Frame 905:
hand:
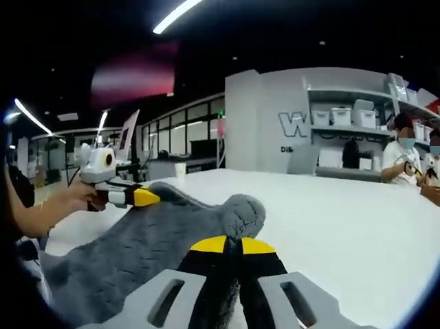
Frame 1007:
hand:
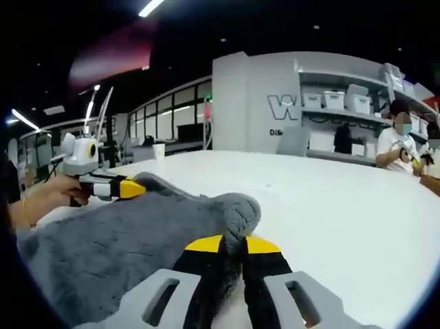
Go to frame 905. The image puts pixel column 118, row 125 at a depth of 459.1 cm.
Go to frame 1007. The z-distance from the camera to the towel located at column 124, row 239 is 12.0 cm.
